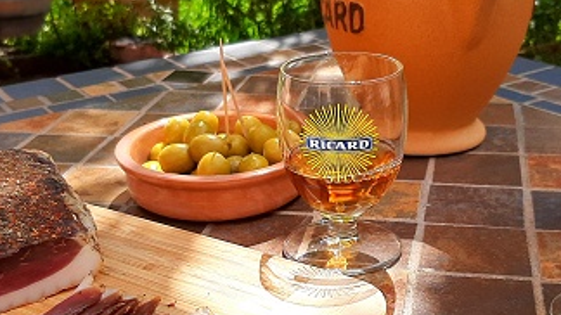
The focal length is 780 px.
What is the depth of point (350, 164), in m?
0.365
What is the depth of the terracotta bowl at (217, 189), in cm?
48.9
